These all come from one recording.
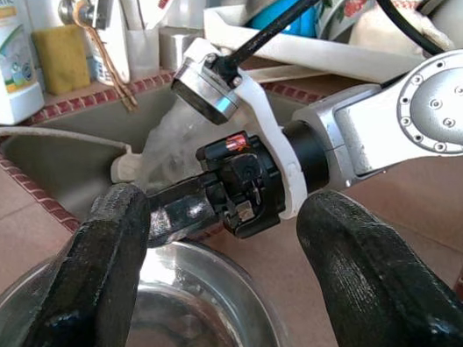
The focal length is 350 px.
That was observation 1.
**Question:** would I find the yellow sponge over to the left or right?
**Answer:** Left

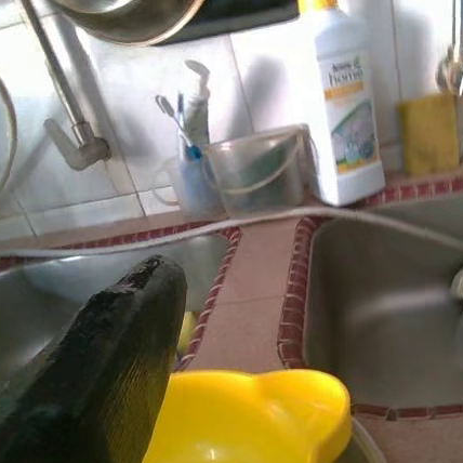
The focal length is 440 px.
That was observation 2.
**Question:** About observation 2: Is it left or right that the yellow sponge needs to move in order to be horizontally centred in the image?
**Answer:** Left

